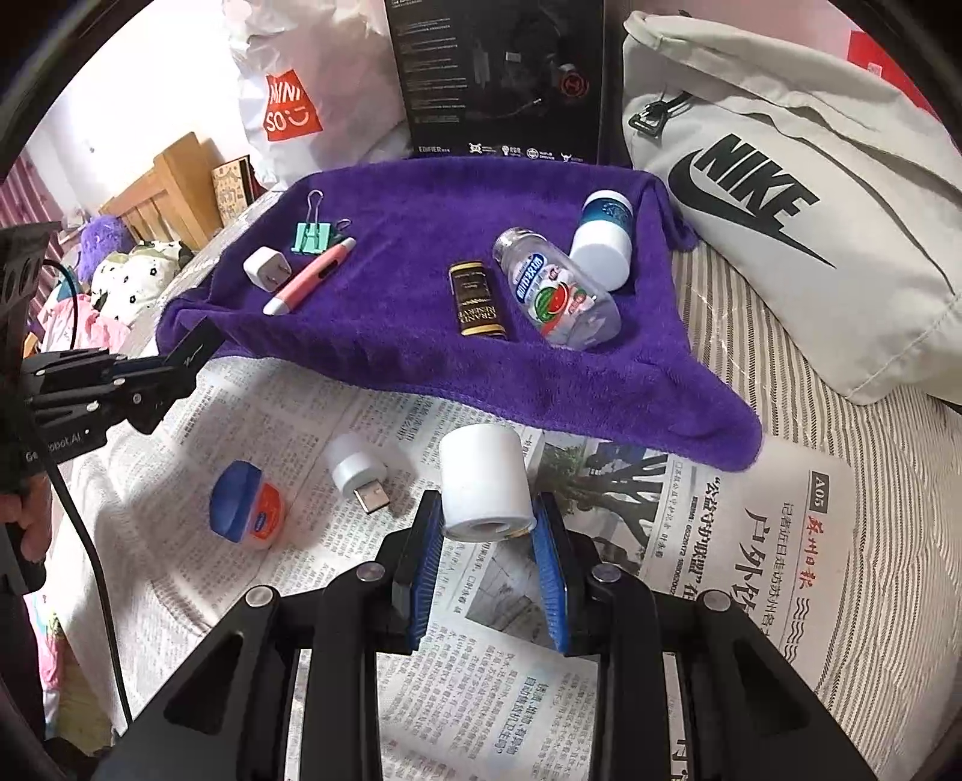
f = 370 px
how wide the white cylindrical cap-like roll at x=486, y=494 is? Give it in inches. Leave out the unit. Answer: 1.0
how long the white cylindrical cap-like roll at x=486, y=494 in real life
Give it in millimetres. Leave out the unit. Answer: 38
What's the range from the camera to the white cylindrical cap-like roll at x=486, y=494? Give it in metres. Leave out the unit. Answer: 0.103
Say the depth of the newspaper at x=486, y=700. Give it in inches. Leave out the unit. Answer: 4.2
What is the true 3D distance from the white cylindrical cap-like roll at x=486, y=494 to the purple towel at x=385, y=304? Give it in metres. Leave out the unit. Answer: 0.153
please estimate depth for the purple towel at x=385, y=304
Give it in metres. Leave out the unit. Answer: 0.213
